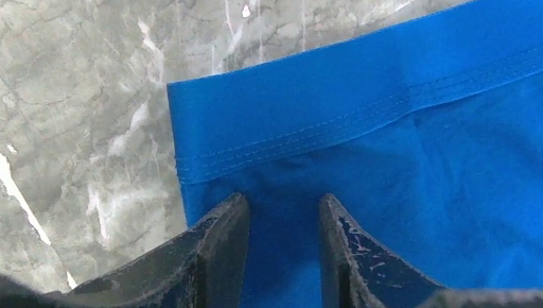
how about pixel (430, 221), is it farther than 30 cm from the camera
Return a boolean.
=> False
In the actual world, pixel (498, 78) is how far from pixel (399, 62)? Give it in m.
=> 0.039 m
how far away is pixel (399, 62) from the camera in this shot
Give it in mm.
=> 150 mm
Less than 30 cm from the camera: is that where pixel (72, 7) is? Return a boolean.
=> True
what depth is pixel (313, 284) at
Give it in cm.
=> 15.9 cm
